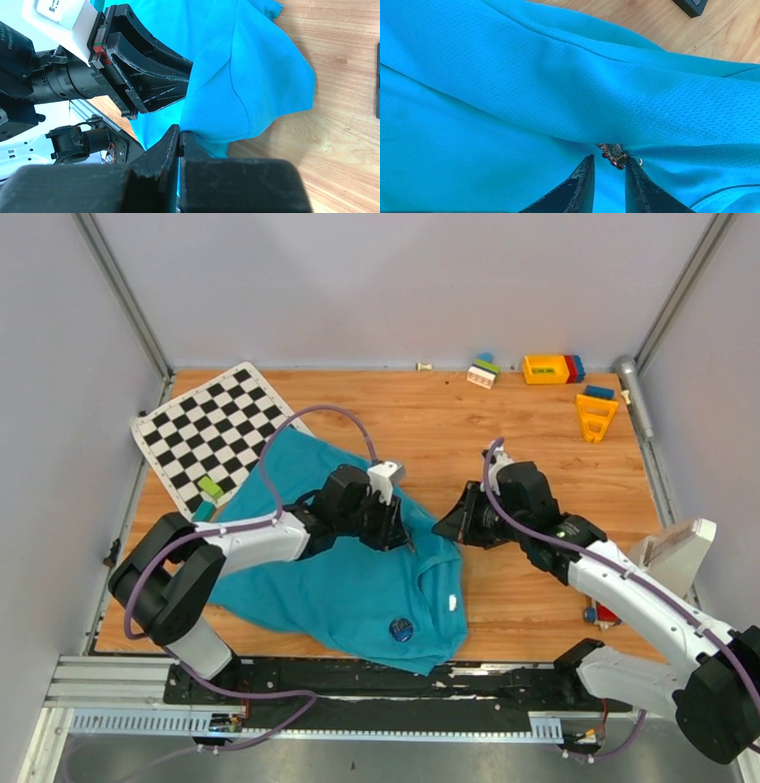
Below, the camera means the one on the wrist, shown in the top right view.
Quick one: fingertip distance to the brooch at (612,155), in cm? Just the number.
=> 0.8
